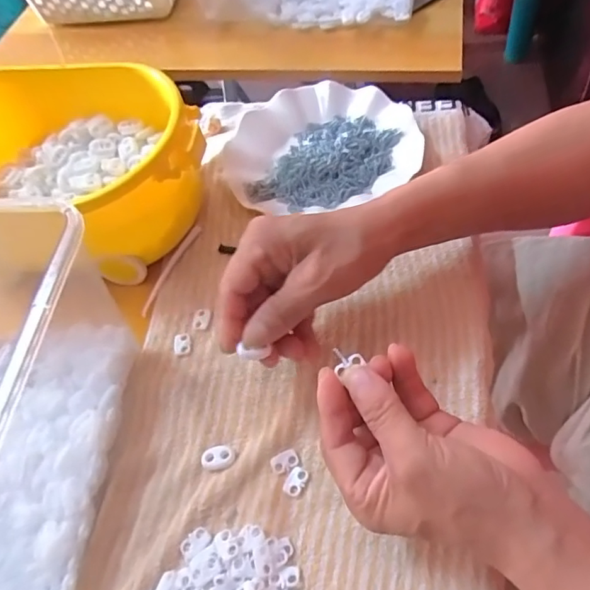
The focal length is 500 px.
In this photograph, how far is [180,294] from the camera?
1.415 ft

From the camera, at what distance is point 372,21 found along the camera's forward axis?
601mm

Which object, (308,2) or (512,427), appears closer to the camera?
(512,427)

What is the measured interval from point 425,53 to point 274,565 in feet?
1.825

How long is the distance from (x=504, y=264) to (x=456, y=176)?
0.163 m

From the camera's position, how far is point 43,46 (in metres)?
0.715

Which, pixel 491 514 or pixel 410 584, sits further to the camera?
pixel 410 584

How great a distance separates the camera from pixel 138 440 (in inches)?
14.51

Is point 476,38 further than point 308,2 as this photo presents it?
Yes

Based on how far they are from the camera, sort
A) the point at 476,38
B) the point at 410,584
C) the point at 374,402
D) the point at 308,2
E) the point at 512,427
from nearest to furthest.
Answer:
the point at 374,402 → the point at 410,584 → the point at 512,427 → the point at 308,2 → the point at 476,38

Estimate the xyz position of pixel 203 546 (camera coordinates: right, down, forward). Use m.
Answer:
(-0.055, 0.157, 0.319)

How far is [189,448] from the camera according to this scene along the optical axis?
14.11 inches

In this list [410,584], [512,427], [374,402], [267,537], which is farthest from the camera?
[512,427]

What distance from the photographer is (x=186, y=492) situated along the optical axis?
13.48 inches

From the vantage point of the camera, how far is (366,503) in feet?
0.848

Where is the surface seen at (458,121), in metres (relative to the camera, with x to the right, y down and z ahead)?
(0.167, -0.175, 0.494)

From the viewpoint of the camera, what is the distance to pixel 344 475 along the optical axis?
0.875ft

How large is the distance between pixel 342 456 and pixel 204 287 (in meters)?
0.213

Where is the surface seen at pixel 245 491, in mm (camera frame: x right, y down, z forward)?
(-31, 130, 335)

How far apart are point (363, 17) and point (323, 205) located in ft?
0.969

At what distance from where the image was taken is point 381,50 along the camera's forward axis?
1.971 feet

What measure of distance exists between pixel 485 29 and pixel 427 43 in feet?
3.393

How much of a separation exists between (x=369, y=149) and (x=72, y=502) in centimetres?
36.7
